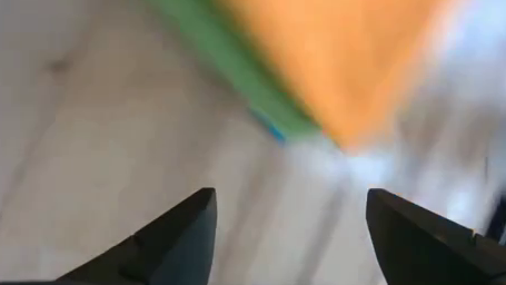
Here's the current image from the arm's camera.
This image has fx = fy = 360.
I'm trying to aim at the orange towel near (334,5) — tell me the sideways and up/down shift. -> Roughly 1.8 centimeters right and 5.6 centimeters up.
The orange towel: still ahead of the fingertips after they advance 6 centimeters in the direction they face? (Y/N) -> Y
